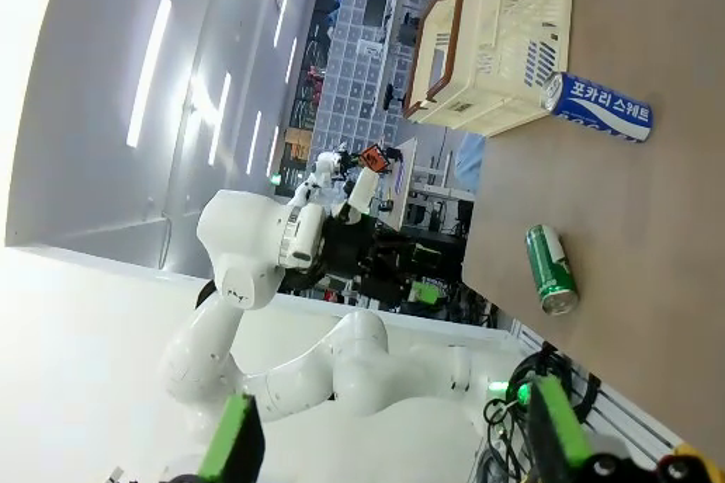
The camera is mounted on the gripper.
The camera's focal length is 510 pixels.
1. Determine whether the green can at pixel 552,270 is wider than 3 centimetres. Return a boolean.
True
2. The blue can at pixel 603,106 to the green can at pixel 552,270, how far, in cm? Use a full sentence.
The blue can at pixel 603,106 and the green can at pixel 552,270 sit about 23.2 centimetres from each other.
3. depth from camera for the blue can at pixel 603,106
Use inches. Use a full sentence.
Seen from the camera, the blue can at pixel 603,106 lies at a depth of 19.2 inches.
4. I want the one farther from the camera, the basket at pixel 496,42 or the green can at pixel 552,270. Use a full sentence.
Of the basket at pixel 496,42 and the green can at pixel 552,270, the one with the larger depth is the basket.
